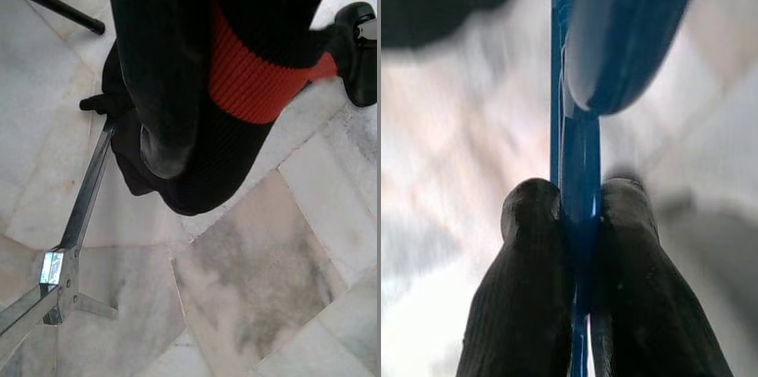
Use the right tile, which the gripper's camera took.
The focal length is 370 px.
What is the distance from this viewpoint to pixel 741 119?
1.907ft

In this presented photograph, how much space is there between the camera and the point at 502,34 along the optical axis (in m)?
0.59

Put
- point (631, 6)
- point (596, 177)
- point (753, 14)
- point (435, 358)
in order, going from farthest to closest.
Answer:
point (435, 358)
point (753, 14)
point (596, 177)
point (631, 6)

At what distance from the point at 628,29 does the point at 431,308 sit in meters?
0.71

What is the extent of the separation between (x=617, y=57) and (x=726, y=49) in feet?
1.92

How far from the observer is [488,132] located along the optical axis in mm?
617

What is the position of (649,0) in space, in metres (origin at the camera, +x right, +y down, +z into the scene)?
(0.013, -0.031, 0.062)

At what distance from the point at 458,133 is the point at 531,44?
0.631 ft

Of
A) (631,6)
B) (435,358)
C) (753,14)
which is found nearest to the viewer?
(631,6)

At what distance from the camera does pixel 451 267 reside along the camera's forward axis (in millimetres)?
659

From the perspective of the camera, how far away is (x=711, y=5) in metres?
0.57

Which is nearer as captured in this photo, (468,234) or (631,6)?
(631,6)

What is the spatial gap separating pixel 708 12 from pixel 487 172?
0.43 meters

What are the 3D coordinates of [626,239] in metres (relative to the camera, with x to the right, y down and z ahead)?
(0.011, 0.010, 0.073)

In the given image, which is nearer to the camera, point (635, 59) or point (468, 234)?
point (635, 59)

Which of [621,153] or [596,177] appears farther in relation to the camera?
[621,153]

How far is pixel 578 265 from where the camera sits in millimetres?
78

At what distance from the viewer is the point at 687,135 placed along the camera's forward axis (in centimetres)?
59.0

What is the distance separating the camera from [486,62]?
1.970 feet

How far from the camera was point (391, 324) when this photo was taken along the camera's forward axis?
2.259 ft

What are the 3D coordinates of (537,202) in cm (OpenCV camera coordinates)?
(-0.7, 0.3, 8.4)

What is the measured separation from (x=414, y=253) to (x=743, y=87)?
24.31 inches

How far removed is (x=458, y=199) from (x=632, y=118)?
1.063 ft
